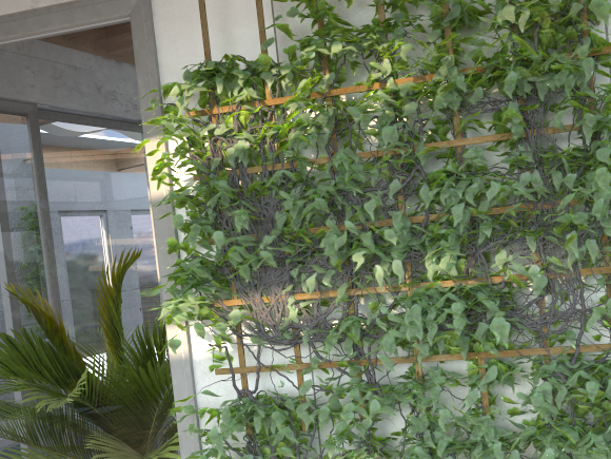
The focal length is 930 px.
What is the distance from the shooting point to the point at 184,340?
3.30m

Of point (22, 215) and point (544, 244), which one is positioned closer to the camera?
point (544, 244)

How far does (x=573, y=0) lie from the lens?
106 inches

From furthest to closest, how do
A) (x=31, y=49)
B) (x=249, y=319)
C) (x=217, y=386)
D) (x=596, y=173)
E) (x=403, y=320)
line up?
(x=31, y=49)
(x=217, y=386)
(x=249, y=319)
(x=403, y=320)
(x=596, y=173)

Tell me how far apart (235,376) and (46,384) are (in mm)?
787

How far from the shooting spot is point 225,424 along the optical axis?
300cm

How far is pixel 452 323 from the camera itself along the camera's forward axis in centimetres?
283

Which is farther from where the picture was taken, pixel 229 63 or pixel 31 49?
pixel 31 49

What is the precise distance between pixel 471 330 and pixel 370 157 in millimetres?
627

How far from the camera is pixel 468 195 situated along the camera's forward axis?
109 inches

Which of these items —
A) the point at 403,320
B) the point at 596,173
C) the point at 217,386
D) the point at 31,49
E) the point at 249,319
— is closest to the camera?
the point at 596,173

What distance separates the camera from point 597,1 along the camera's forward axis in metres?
2.57

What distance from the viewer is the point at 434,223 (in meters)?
2.85

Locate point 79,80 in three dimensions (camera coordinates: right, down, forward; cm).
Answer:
(-81, -53, 346)

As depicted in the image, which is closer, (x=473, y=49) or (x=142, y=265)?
(x=473, y=49)

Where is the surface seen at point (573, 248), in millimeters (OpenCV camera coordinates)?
(777, 54, 2665)

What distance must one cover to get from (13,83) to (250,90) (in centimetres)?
107

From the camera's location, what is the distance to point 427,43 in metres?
2.84

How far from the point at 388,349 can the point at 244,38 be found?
1172 mm

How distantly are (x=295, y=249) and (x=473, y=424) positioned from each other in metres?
0.79

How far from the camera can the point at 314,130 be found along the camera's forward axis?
2953mm

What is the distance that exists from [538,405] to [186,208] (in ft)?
4.39

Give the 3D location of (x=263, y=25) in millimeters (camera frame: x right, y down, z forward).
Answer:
(-131, -649, 3036)
